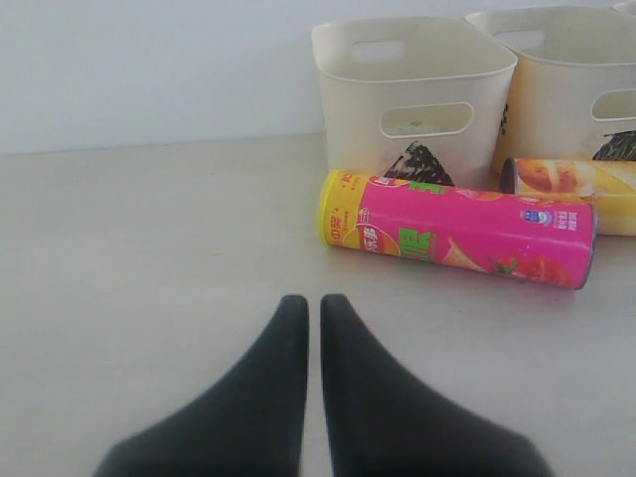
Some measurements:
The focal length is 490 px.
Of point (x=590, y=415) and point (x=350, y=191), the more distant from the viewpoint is point (x=350, y=191).
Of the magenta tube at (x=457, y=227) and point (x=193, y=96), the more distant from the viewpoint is point (x=193, y=96).
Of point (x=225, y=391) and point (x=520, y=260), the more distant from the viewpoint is point (x=520, y=260).
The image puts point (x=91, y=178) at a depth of 61.0 cm.
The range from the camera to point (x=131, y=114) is 66.9 cm.
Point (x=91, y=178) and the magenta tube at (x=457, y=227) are 45.4 cm apart.
